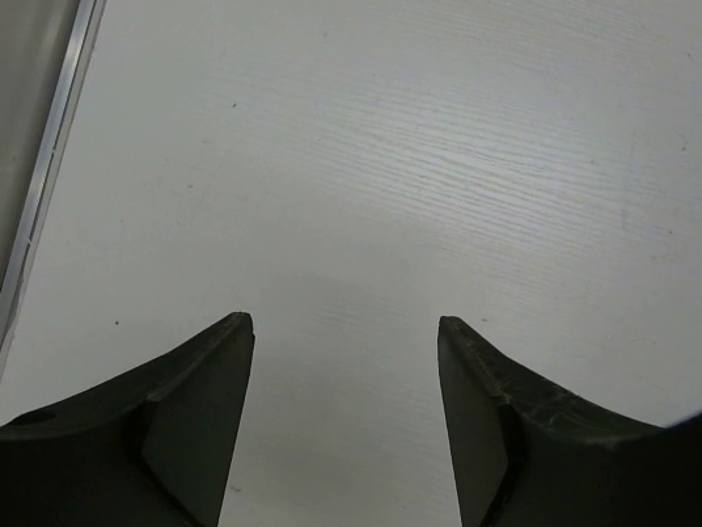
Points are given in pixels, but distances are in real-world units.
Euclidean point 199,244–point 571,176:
25 centimeters.
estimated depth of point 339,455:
34 centimeters.
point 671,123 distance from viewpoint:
33 centimeters.
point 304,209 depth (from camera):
34 centimeters.
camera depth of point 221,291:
35 centimeters.
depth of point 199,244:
35 centimeters.
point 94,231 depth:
35 centimeters.
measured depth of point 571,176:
33 centimeters.
